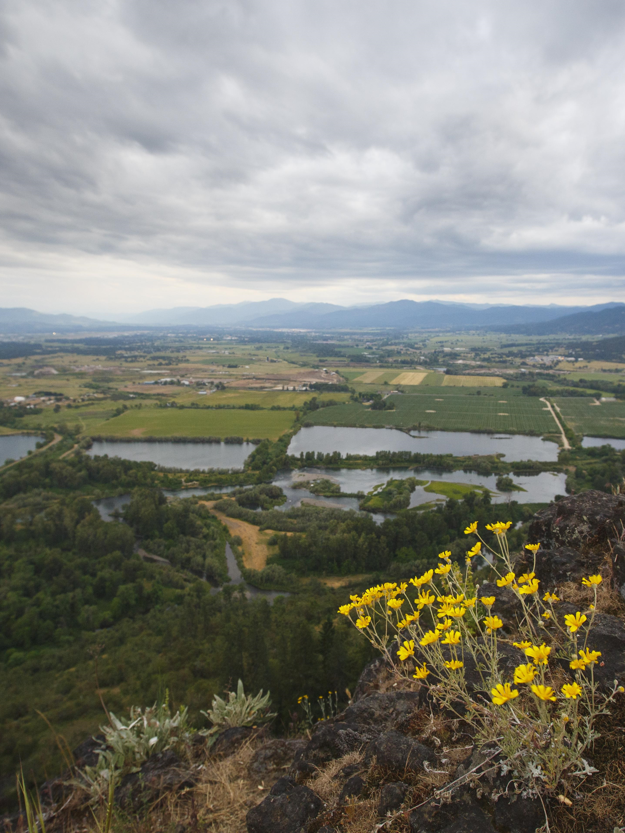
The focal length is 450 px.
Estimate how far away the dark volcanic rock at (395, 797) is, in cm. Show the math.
Endpoints: (391, 782), (391, 814)
Real span ≈ 22.8 cm
Span in the image = 814 − 782 = 32 px
Depth = focal length × real span ÷ span in the image = 450 × 22.8 ÷ 32 = 320.6 cm
